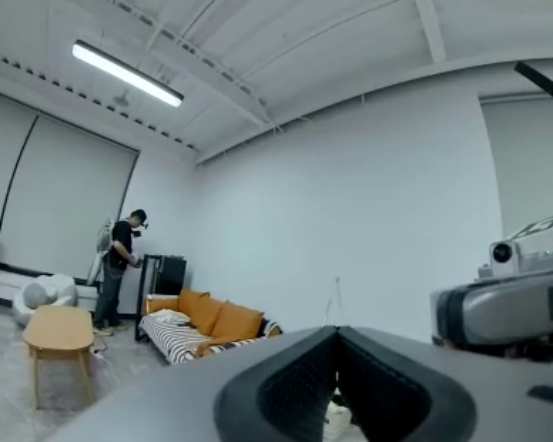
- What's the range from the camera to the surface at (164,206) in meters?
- 3.53 m
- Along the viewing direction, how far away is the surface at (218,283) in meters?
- 2.65 m
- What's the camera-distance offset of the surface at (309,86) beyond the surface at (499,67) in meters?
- 1.10 m
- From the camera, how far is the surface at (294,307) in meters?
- 1.76 m
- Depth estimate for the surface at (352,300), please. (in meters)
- 1.42 m
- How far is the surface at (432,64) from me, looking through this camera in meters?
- 1.17 m
